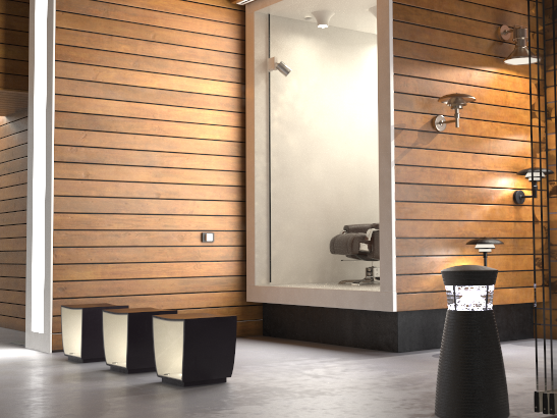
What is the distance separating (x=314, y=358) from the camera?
21.3 feet

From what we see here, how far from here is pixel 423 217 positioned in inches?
263

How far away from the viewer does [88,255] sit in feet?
24.3

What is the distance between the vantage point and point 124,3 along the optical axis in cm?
766

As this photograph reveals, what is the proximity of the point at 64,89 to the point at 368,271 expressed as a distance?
3004mm

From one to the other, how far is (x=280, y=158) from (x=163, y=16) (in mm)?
1606

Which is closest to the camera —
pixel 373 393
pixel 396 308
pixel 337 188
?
pixel 373 393

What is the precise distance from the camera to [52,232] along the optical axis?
725 centimetres

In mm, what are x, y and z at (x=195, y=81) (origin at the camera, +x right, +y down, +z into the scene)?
(-726, -1122, 7991)

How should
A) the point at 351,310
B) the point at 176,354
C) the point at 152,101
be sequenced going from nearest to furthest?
1. the point at 176,354
2. the point at 351,310
3. the point at 152,101

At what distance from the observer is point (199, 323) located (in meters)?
5.25

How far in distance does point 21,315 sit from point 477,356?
6.26m

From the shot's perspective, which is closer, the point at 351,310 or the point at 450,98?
the point at 450,98

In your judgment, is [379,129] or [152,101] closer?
[379,129]

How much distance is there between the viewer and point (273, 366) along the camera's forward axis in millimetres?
6086

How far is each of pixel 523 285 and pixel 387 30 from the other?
2.39 meters

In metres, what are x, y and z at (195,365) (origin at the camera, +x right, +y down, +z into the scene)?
(-0.47, 0.89, 5.25)

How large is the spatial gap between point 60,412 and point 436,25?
4.02 metres

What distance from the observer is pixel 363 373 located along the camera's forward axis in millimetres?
5633

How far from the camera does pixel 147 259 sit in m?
7.68

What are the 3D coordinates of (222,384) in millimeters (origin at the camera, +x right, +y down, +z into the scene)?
(-320, 1018, 5304)

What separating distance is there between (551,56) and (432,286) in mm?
2927

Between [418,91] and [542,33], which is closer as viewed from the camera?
[542,33]
